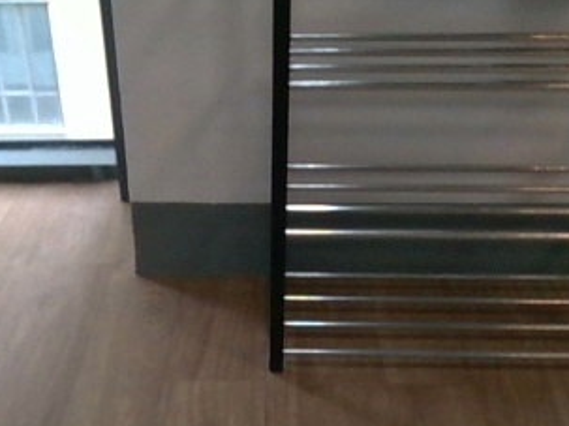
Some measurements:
Tell me which of pixel x=124, y=265 and pixel x=117, y=327 sits nearer to the lens. pixel x=117, y=327
Find the distance between pixel x=124, y=265 and pixel x=6, y=318. (in inches) Number only. 8.5
What's the distance to pixel x=15, y=351 from the camera position (inches)? Number only. 38.2
Compare pixel x=29, y=301 with pixel x=141, y=2: which one is closer to the camera? pixel x=141, y=2
If I'm looking through this camera, how far away is pixel x=6, y=318 (inches)? Number only. 41.3
Find the distance between pixel x=196, y=314 and the camera. (in inches) Number only. 41.6
What's the length of the vector from pixel x=117, y=327 to pixel x=29, y=301 (inches)? Number only. 6.4
What's the as-the-crow-flies distance from pixel x=196, y=314 to pixel x=141, y=2 (inches)? Number only. 16.5
